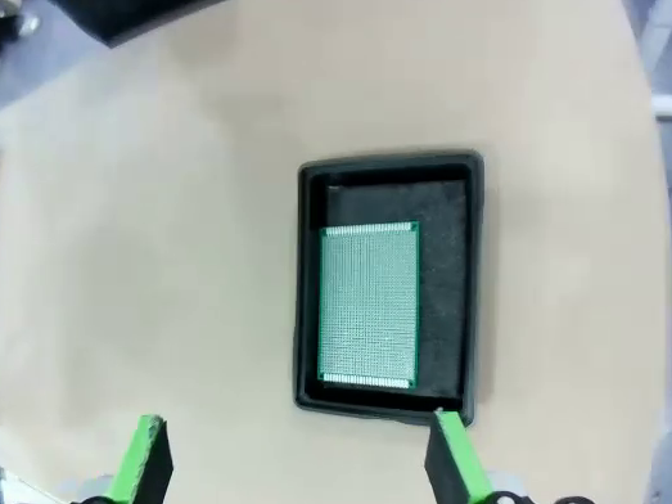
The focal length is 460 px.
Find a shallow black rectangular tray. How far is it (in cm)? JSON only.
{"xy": [314, 287], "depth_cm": 35.5}
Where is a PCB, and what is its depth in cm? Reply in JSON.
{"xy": [369, 305], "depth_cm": 34.4}
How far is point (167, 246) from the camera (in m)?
0.450
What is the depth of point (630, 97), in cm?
25.2
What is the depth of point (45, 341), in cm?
55.4
